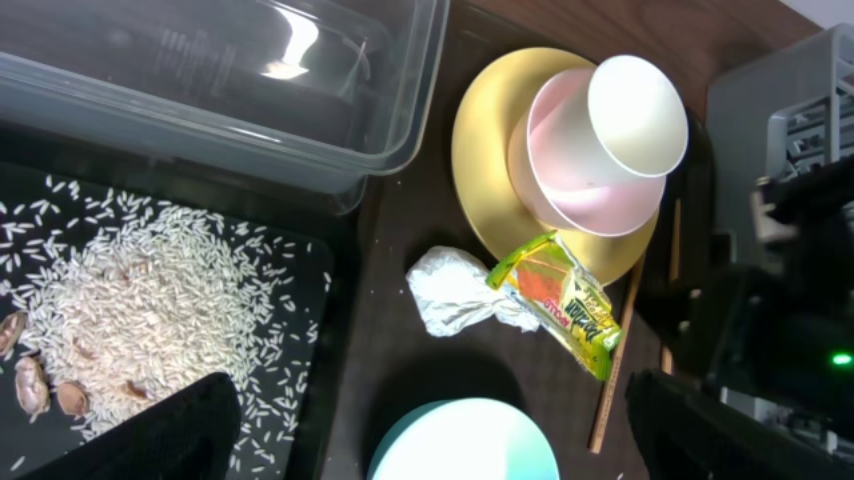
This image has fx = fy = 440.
**In this wrist-cam shot, is the black tray located at (36, 154) on the left or the right side of the fingers?**
left

**Give the vertical distance between the gripper's pointing direction and the light blue bowl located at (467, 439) in the hand-mounted camera view. (in centimeters)**
16 centimeters down

**The yellow-green wrapper — depth, in centimeters?**
28 centimeters

**If the end effector travels 8 centimeters straight along where it's pointed, does it stop short of the light blue bowl?**
yes

